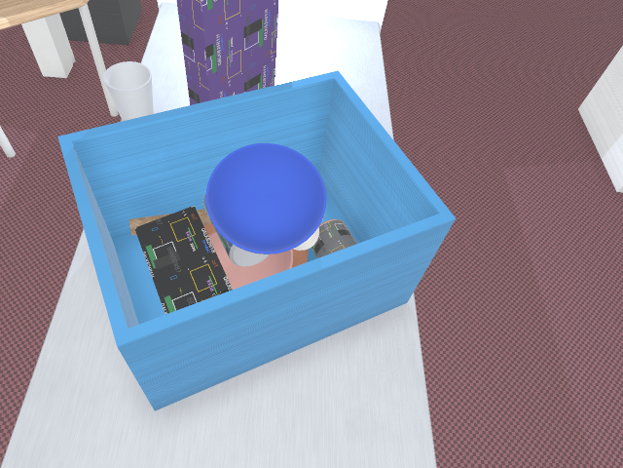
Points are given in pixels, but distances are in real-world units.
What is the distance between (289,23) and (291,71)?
18.7cm

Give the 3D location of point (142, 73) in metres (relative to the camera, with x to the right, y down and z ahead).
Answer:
(-0.313, -0.297, 0.886)

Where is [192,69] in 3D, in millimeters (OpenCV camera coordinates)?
(-201, -276, 806)

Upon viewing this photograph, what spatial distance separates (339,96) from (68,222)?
3.728ft

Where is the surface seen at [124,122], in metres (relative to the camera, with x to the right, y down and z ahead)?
(-0.243, -0.144, 0.618)

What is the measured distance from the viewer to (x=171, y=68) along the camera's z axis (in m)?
1.032

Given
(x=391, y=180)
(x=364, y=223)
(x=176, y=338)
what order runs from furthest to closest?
1. (x=364, y=223)
2. (x=391, y=180)
3. (x=176, y=338)

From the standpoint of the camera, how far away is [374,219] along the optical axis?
74.2 cm

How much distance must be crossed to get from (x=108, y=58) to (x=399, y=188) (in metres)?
1.772

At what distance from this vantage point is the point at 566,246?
1652 mm

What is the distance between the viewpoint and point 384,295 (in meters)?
0.685

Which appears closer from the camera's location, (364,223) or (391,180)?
(391,180)

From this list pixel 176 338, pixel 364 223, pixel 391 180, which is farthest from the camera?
pixel 364 223

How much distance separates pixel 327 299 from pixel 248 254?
0.430ft

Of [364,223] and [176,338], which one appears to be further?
[364,223]

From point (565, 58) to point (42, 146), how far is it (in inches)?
90.87

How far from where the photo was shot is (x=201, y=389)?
2.112ft

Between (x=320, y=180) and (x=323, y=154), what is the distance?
231 mm

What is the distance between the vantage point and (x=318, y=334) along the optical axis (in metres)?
0.687

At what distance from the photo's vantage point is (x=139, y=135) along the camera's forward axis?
631 millimetres

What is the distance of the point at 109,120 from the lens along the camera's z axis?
1.776 meters

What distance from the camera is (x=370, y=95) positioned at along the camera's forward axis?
3.435ft
